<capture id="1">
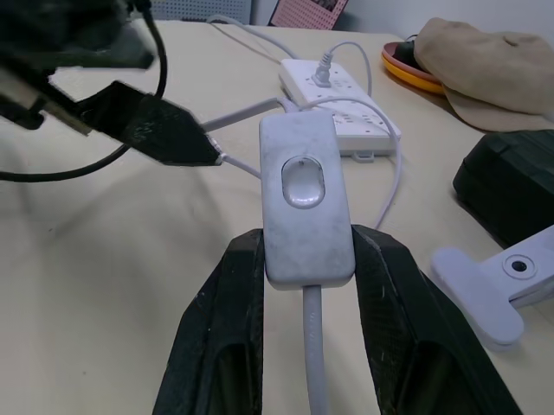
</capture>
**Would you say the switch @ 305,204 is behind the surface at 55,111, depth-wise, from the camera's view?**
No.

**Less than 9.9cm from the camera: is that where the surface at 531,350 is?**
No.

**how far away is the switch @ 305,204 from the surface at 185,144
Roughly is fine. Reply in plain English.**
Looks like 8cm.

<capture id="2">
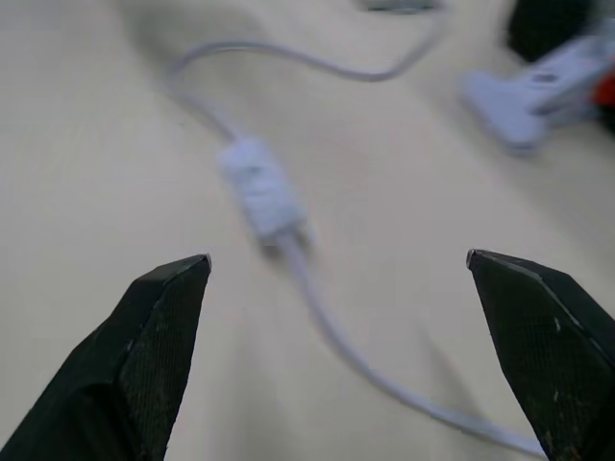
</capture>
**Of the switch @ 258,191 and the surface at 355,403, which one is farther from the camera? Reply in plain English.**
The switch @ 258,191 is further away.

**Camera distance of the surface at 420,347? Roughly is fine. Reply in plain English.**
Around 16cm.

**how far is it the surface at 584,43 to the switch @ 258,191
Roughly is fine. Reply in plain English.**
About 25cm.

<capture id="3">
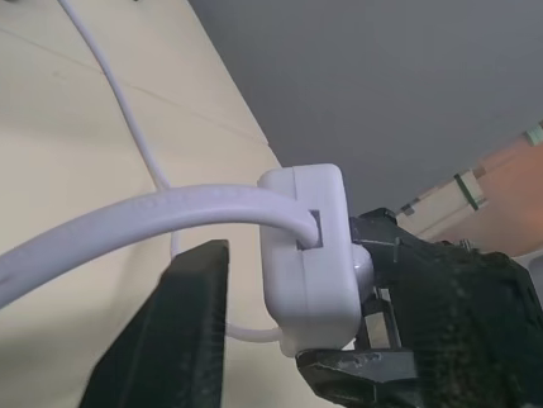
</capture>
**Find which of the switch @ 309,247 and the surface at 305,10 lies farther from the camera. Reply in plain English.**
The surface at 305,10, by depth.

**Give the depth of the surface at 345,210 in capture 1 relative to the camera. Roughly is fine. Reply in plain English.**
Close to 9cm.

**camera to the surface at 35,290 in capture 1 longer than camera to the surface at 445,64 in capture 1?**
No.

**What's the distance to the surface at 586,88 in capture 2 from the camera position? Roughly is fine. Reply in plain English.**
26cm, roughly.

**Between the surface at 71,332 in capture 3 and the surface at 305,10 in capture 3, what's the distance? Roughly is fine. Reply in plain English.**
My estimate is 65cm.

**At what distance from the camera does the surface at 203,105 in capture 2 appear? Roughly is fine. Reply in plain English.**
About 26cm.

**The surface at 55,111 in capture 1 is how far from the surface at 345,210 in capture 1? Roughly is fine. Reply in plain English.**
Approximately 13cm.

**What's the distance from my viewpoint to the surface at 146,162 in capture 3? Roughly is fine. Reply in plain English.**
Its depth is about 35cm.

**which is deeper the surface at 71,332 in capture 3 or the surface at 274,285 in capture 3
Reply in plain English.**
The more distant is the surface at 71,332 in capture 3.

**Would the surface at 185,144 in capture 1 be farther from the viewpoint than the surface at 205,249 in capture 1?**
No.

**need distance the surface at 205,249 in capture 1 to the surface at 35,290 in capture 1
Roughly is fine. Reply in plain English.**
roughly 10cm

